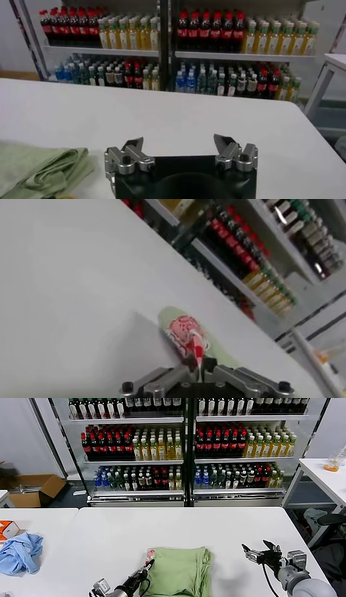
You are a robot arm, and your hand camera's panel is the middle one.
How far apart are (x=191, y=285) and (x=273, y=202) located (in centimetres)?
103.4

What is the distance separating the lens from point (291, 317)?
1572 millimetres

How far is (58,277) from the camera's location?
214mm

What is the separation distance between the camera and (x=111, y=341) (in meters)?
0.207

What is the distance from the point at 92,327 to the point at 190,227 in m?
1.016

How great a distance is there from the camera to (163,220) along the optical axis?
4.614ft

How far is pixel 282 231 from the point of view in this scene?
128.7 centimetres

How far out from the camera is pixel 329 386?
1.100 m

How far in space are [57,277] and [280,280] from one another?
1.482m

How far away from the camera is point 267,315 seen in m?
1.579

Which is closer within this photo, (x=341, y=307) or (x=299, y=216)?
(x=299, y=216)

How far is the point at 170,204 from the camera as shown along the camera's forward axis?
1.192m

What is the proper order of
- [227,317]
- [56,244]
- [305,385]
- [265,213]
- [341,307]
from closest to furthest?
[56,244], [227,317], [305,385], [265,213], [341,307]

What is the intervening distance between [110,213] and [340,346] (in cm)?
154.6

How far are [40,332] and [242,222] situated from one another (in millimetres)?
1319

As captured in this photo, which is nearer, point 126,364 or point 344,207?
point 126,364

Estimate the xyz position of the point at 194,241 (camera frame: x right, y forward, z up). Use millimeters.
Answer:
(114, 1259, 303)

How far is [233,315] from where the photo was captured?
0.547m

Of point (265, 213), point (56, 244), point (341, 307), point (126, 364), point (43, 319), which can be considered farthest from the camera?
point (341, 307)

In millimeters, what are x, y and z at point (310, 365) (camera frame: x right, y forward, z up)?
(748, 1237, -362)

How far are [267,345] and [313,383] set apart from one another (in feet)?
0.993

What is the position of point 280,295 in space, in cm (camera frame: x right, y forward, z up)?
(70.2, 151.3, 1.9)

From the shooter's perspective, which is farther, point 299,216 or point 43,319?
point 299,216
